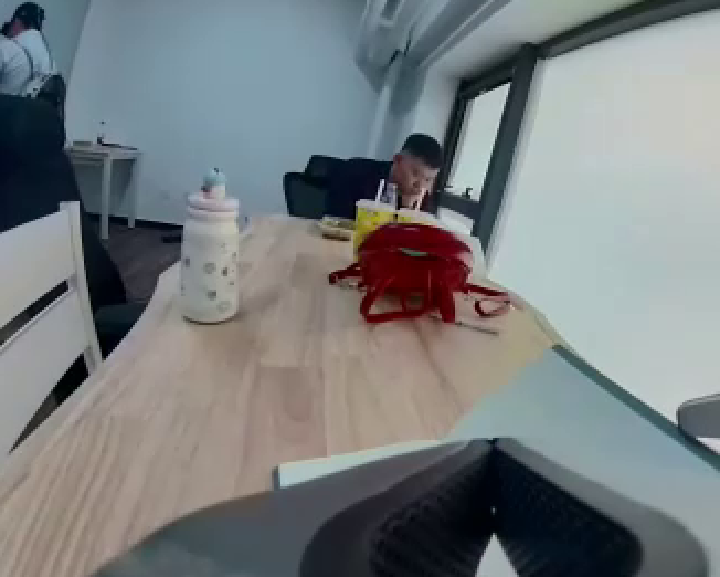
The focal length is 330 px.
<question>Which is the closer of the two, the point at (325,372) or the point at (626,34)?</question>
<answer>The point at (325,372)</answer>
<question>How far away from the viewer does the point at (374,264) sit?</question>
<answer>About 0.582 m</answer>
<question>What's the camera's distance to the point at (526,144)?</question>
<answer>About 1.368 m</answer>
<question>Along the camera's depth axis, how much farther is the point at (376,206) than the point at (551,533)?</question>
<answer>About 0.725 m</answer>
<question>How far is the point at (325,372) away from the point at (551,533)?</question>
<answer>About 0.354 m</answer>
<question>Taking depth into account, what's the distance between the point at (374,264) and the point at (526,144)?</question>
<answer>About 1.265 m</answer>
